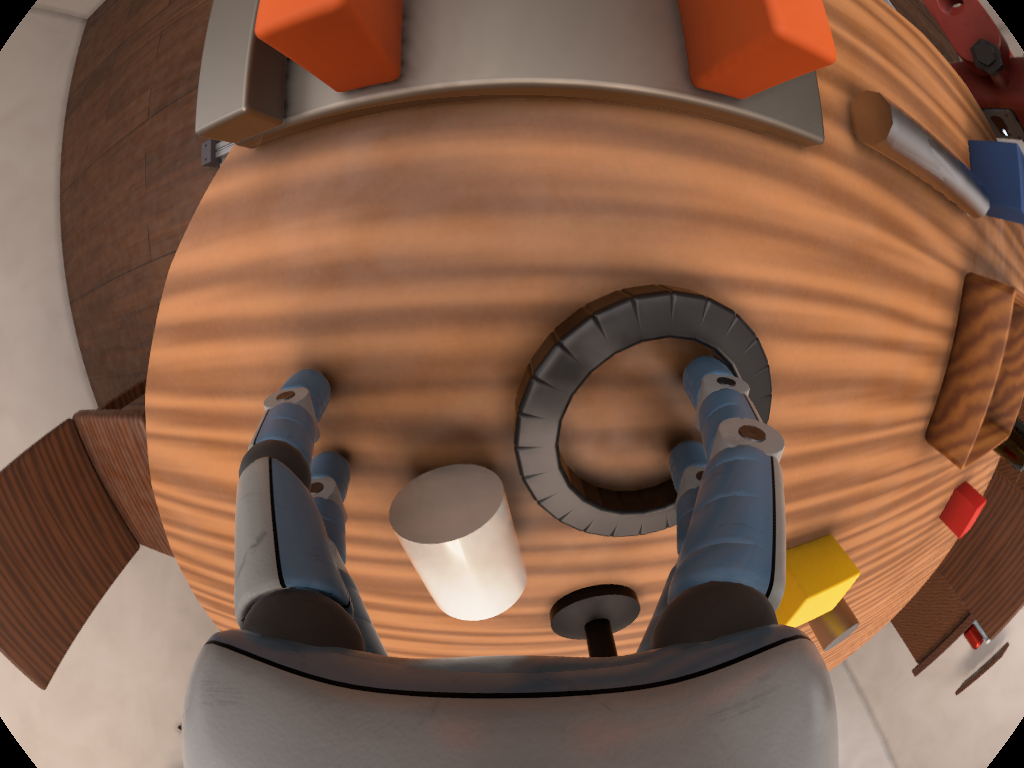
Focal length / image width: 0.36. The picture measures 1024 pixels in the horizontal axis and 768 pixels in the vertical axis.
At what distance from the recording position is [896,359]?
13.3 cm

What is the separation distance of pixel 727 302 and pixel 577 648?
24.8cm

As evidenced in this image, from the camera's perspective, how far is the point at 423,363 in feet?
0.43

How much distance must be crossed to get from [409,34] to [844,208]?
0.18 m

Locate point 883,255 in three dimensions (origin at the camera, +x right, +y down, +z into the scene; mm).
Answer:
(189, -65, 110)

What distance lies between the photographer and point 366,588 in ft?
0.61

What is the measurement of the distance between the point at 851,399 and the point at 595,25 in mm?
212

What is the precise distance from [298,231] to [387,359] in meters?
0.06

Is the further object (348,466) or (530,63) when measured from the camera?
(348,466)

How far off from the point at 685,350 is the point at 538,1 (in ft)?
0.44

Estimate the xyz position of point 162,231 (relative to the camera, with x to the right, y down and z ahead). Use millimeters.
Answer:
(-1114, -486, 721)

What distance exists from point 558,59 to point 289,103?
8.6cm

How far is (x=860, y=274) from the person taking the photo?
0.378 feet

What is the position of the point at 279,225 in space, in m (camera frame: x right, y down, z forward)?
(-0.086, -0.058, 0.108)

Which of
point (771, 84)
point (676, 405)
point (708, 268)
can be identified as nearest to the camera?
point (771, 84)

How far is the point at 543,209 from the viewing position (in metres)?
0.11

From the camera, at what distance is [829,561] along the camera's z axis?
0.542 ft

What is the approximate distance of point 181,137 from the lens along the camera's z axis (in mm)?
609

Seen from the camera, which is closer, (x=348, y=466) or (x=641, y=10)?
(x=641, y=10)

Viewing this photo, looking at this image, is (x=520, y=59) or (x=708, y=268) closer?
(x=520, y=59)

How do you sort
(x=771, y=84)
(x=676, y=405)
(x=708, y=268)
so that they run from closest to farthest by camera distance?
(x=771, y=84), (x=708, y=268), (x=676, y=405)

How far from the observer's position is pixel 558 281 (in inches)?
4.73

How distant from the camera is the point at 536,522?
16.3 cm
